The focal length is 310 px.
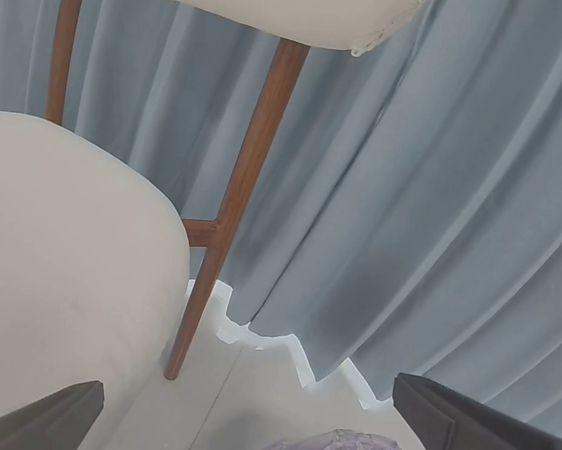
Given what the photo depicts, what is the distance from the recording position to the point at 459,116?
1.574 ft

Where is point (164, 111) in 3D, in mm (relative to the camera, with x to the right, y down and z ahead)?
(-222, -222, 561)

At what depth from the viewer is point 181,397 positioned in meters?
0.54

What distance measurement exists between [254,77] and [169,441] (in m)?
0.64

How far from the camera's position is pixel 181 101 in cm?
56.4

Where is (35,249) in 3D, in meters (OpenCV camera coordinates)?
(-0.167, 0.017, 0.176)

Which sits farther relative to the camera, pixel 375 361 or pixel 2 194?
pixel 375 361

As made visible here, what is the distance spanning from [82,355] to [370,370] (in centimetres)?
73.0

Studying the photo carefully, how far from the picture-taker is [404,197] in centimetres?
57.5

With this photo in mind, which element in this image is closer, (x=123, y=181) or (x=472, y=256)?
(x=123, y=181)

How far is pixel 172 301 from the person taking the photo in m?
0.23

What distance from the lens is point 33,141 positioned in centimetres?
25.4

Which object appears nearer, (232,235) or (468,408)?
(468,408)

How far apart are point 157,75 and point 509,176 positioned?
69.7cm

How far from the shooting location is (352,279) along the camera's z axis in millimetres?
652

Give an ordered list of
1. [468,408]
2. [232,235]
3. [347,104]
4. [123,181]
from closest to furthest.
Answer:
1. [468,408]
2. [123,181]
3. [232,235]
4. [347,104]

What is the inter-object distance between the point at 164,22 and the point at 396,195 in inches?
22.19

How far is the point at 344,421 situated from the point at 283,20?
766mm

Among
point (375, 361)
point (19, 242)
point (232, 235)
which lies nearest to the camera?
point (19, 242)

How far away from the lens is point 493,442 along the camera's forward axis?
5.3cm

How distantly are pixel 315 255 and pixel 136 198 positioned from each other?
38.3cm

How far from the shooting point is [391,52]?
1.298 ft

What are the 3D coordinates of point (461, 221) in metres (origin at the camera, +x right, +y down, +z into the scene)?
(0.289, -0.005, 0.471)
